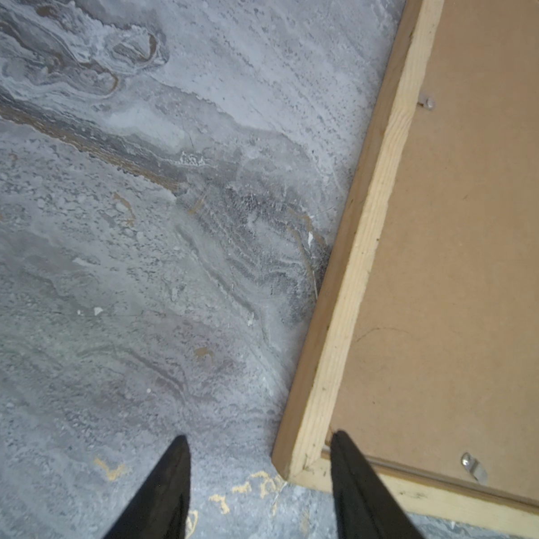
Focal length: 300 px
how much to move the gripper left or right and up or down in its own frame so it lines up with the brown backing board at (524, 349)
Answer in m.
Shift 0.175 meters right and 0.040 meters down.
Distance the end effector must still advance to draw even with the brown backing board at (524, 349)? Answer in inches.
About 3.6 inches.
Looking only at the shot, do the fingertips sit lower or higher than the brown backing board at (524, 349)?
In the shot, the fingertips appear lower than the brown backing board at (524, 349).
